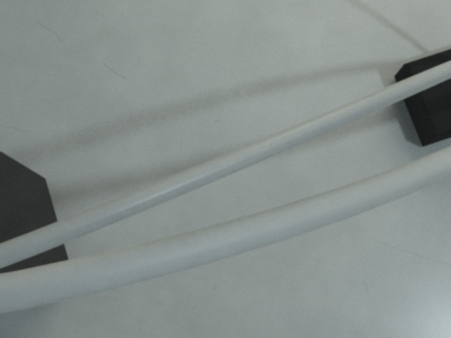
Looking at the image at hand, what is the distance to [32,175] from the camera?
0.367 metres

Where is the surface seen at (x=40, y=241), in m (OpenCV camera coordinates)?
(-0.041, 0.016, 0.137)

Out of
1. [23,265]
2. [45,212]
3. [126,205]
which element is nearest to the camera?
[126,205]

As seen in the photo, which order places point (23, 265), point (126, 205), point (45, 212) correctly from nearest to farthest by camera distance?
point (126, 205) → point (23, 265) → point (45, 212)

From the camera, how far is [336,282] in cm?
38.7

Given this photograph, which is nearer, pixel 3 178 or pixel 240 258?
pixel 3 178

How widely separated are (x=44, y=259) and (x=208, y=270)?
0.339 feet

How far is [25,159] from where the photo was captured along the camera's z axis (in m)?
0.401

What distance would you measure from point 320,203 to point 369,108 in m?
0.030

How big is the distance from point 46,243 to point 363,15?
33.5cm

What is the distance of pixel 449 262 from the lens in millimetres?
389

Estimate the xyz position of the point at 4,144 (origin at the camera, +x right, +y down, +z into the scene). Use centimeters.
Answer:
(-14.3, -1.6, 40.3)

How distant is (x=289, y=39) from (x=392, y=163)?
107 millimetres

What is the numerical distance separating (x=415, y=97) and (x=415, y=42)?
51 millimetres

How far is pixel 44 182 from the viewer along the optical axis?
39.2 cm

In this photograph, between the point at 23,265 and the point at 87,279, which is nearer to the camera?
the point at 87,279

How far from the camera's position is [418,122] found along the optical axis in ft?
1.293

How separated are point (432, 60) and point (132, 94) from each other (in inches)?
7.56

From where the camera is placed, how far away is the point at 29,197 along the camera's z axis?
0.343 m

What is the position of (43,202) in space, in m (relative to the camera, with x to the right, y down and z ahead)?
(-0.109, 0.020, 0.371)

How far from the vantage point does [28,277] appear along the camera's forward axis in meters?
0.147

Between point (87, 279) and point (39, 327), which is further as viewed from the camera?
point (39, 327)

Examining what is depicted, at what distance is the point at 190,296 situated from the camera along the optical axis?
15.17 inches
